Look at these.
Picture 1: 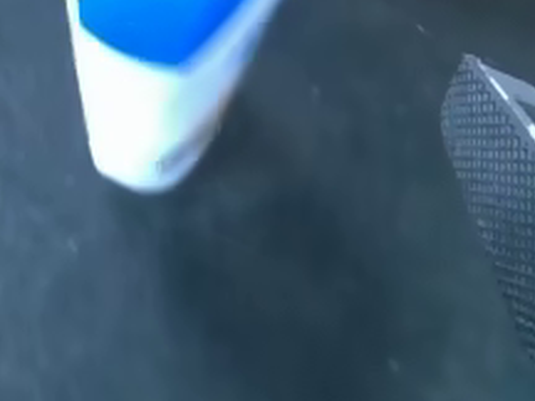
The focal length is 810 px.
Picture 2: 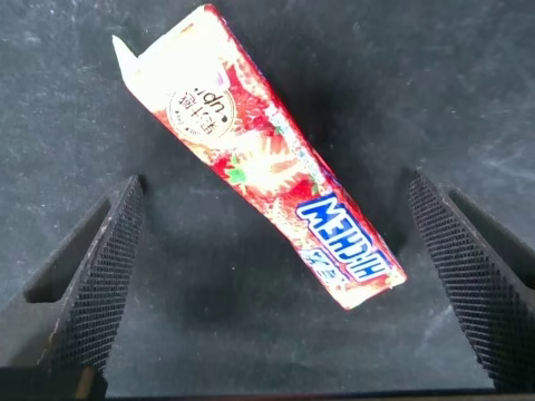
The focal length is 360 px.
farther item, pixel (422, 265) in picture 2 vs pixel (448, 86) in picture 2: Pixel (422, 265) in picture 2
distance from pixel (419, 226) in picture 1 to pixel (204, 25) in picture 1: 15.5 cm
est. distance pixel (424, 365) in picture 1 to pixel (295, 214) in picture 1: 5.5 cm
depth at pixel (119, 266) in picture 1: 23.9 cm
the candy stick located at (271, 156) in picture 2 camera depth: 10.7 cm
